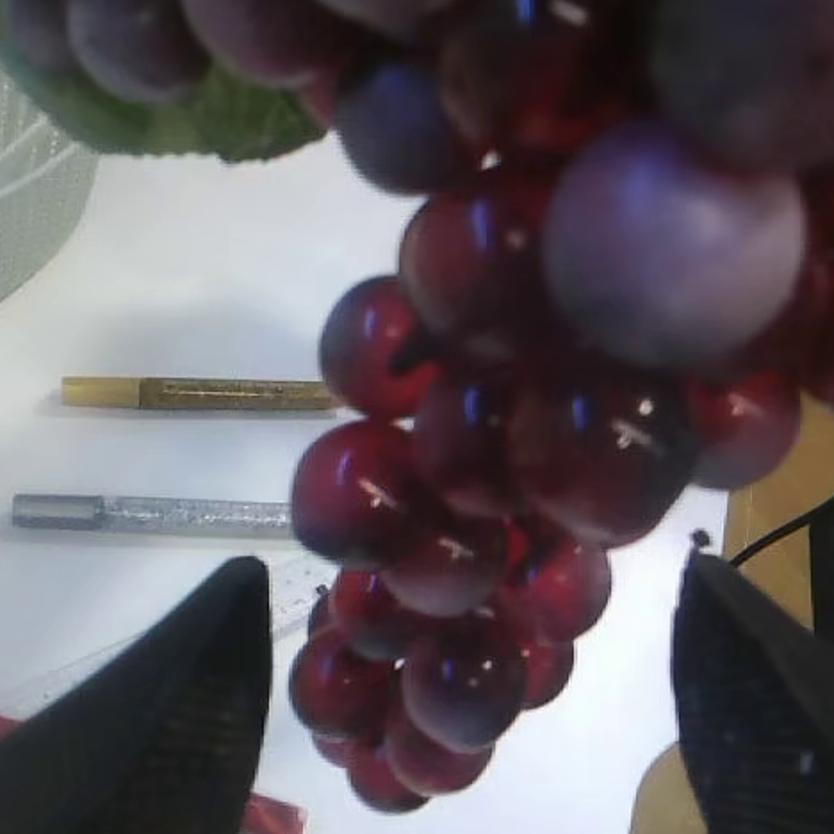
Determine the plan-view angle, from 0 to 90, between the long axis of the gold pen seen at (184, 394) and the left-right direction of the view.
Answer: 12 degrees
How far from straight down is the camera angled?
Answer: 45 degrees
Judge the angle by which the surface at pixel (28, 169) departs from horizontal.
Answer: 90 degrees
